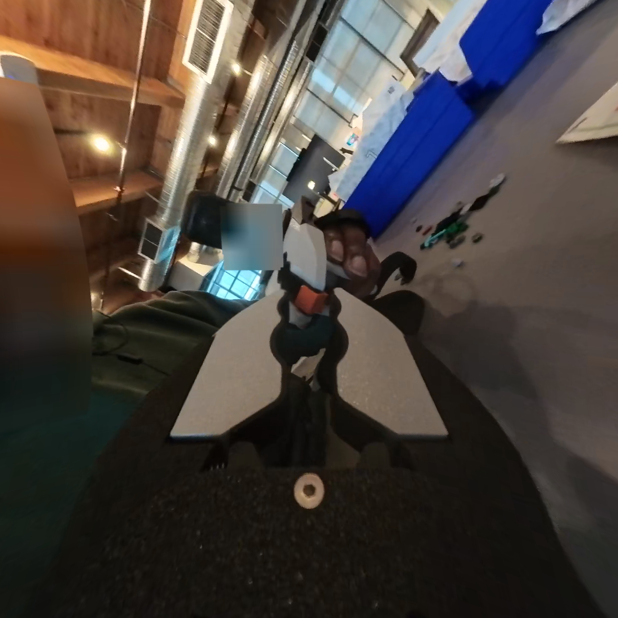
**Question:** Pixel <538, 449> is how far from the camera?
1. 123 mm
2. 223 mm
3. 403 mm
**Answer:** 1

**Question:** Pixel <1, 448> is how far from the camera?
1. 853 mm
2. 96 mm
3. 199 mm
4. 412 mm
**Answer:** 3

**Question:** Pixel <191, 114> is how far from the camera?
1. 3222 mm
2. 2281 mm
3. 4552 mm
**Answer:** 1

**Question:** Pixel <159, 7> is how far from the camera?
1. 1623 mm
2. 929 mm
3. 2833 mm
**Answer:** 3

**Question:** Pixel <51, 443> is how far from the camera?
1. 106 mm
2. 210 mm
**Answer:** 2

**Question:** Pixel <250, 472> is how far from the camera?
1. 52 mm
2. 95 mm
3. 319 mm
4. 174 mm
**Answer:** 1

